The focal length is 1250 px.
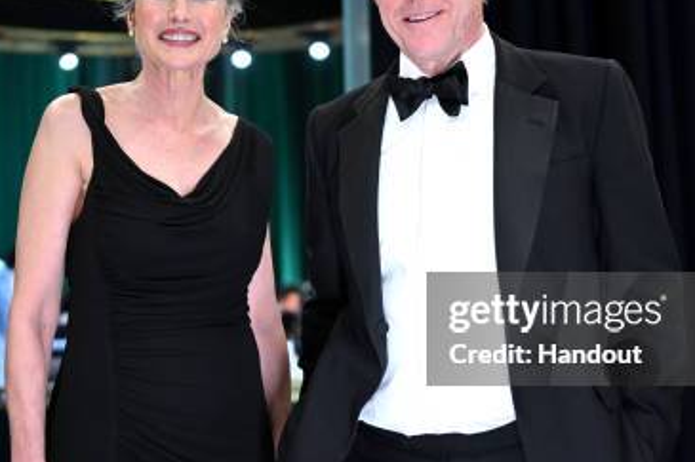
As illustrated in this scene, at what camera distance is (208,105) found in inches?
104

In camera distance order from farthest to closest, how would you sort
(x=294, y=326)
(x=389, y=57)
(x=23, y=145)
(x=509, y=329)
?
(x=23, y=145) > (x=294, y=326) > (x=389, y=57) > (x=509, y=329)

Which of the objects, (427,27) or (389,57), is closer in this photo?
(427,27)

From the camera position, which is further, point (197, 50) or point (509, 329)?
point (197, 50)

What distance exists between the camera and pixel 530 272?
2.03 meters

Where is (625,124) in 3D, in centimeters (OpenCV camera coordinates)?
(47, -18, 210)

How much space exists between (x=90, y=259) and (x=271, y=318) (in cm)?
43

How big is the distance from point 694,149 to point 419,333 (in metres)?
1.85

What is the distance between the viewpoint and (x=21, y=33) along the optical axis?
12.3 meters

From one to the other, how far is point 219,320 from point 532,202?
741mm

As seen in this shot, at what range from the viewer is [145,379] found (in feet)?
7.86

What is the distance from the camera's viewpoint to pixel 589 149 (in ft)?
6.89

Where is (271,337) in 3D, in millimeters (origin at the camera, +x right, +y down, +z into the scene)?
(-160, 224, 2625)

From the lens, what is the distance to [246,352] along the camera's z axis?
250 cm

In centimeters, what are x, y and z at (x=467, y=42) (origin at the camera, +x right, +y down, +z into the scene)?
(22, -34, 225)

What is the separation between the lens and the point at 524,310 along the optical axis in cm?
205

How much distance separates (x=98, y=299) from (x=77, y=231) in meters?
0.14

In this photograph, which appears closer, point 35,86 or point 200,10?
point 200,10

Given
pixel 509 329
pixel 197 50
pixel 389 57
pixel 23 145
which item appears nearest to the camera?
pixel 509 329

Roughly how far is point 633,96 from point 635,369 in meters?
0.47

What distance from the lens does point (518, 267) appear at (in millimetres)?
2022

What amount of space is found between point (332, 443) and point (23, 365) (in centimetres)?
61

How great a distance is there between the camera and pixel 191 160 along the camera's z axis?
8.27 ft
